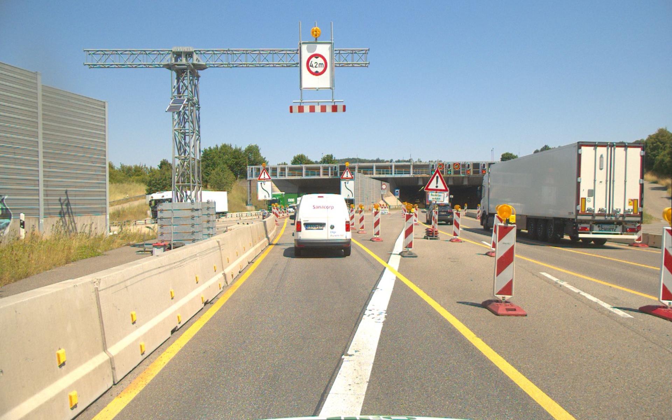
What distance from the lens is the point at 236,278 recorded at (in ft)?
39.3

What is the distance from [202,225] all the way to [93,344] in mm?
14828

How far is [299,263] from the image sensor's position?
14.9 m

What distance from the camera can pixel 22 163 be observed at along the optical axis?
64.8 feet

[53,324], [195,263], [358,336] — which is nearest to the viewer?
[53,324]

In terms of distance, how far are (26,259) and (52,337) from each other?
1044 centimetres

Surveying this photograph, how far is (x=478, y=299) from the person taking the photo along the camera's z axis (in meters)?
9.22

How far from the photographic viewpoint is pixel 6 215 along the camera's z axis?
62.5 feet

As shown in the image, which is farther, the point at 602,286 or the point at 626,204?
the point at 626,204

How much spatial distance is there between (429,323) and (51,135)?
18627mm

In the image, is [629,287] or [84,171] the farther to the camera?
[84,171]

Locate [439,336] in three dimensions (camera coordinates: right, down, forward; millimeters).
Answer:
(1150, 1457, 6647)

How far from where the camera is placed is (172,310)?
22.7 feet

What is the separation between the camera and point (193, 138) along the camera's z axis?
65.0 feet

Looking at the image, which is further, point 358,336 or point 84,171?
point 84,171

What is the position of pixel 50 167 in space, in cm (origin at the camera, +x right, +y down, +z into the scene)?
(-1085, -139, 2109)

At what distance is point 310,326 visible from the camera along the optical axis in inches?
286

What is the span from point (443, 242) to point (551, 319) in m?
15.8

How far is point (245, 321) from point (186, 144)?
14323mm

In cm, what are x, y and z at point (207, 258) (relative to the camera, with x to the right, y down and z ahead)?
(-223, 83, 940)

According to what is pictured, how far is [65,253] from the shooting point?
15903 mm

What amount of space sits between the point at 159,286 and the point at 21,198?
15.8 metres

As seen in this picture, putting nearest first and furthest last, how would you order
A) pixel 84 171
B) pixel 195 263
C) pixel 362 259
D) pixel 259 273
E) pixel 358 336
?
1. pixel 358 336
2. pixel 195 263
3. pixel 259 273
4. pixel 362 259
5. pixel 84 171
